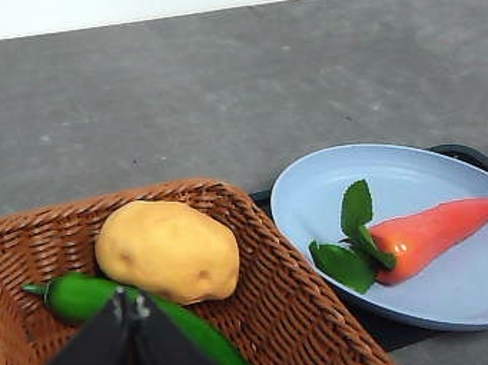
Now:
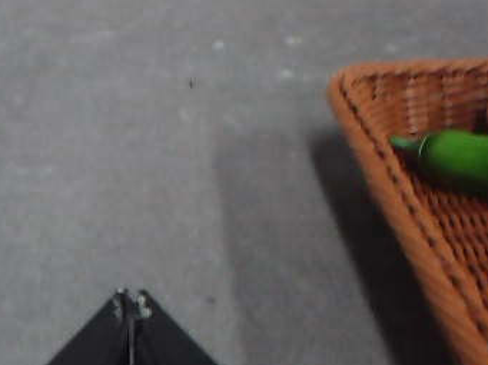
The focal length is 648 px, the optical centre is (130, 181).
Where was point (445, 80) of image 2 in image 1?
[63, 225]
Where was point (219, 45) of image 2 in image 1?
out of view
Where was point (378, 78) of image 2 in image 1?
[5, 233]
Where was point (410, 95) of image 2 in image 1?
[37, 241]
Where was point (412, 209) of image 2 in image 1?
out of view
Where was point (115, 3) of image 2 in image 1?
out of view
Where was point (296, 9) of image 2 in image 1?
out of view
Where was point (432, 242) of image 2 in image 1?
out of view
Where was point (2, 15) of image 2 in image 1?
out of view
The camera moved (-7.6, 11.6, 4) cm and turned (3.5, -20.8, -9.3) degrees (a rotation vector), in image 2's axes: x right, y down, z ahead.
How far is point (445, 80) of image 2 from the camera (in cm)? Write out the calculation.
Same point in image 1: (63, 225)
Lens distortion: small
Without the rotation = (63, 225) rotated by (-3.5, 20.8, 9.3) degrees = (292, 275)
Parallax in y = 275 − 80 = 195 px
Pixels from centre = 275 − 181 = 94 px
Depth = (focal length × move down − pixels from centre × move ahead) / parallax = (648 × 11.6 − 94 × 4) / 195 = (7516.8 − 376) / 195 = 7140.8 / 195 = 36.6 cm
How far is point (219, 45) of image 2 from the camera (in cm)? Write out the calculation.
Same point in image 1: out of view, so can't triangulate
Estimated depth ≈ 57.9 cm
